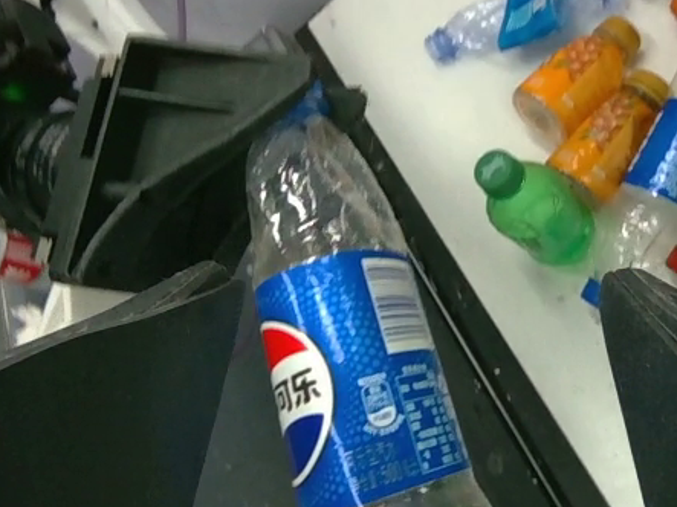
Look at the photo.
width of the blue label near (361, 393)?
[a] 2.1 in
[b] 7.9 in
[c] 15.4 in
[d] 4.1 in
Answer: a
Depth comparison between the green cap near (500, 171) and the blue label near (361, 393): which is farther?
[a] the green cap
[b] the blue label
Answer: a
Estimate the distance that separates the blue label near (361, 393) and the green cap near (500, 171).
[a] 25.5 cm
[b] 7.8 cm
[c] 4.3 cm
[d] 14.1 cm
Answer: a
